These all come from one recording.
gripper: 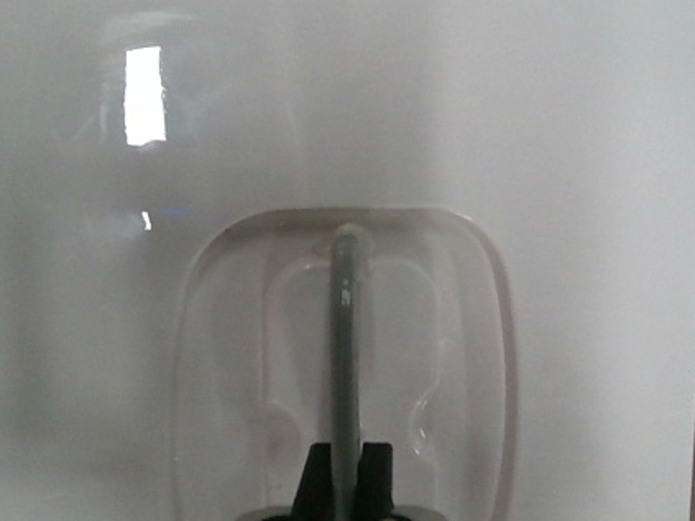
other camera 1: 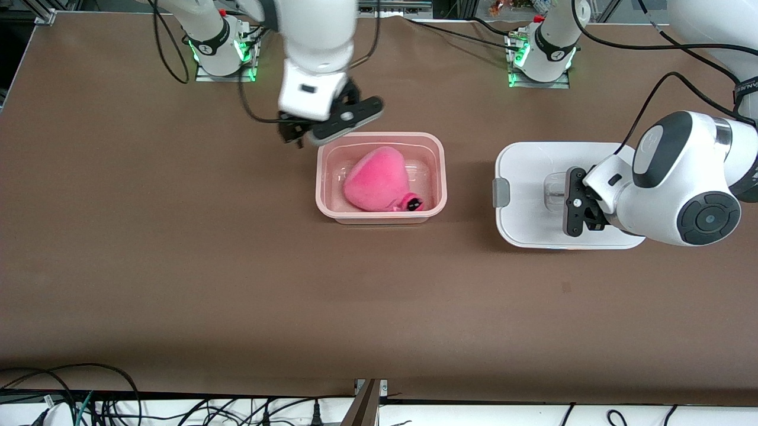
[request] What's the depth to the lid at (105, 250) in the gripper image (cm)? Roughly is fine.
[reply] 19cm
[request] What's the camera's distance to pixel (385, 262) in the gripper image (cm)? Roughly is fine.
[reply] 21cm
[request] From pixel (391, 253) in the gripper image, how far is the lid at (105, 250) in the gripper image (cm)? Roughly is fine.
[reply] 9cm
